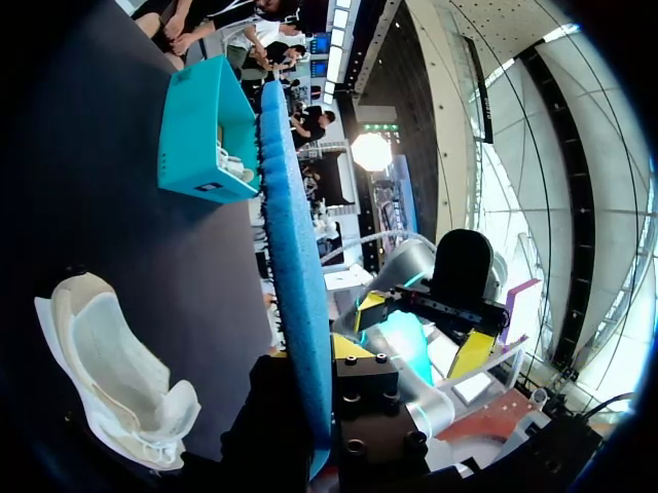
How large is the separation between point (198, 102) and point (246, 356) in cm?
73.7

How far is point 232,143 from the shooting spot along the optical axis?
2.118 ft

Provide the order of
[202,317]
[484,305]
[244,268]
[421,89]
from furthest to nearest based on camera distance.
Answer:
[421,89] → [244,268] → [202,317] → [484,305]

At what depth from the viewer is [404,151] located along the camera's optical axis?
20.519ft

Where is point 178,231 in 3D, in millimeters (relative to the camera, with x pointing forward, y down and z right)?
(387, -42, -318)

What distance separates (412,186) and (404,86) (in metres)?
3.399

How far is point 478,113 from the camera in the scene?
3494 mm

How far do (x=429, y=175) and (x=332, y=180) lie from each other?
2.897 metres

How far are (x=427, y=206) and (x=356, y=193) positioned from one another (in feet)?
7.446

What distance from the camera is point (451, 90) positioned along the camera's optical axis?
373.0 cm

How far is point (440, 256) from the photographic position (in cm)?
21.6

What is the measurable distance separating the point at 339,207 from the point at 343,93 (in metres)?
4.229

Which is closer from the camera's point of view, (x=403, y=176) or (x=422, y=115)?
(x=422, y=115)

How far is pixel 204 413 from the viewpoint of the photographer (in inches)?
12.13

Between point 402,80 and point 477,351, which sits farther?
point 402,80

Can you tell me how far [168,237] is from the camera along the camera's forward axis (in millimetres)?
348

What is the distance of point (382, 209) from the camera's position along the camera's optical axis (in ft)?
21.491

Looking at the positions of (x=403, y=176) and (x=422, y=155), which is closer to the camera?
(x=422, y=155)

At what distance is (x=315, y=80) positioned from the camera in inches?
229.52

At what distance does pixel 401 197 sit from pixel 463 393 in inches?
224.85

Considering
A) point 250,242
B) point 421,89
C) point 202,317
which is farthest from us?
point 421,89

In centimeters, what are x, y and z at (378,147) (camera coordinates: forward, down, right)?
(440.6, -234.2, 116.6)

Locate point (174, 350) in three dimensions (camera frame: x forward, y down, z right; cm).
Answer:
(29.9, 18.4, -28.3)
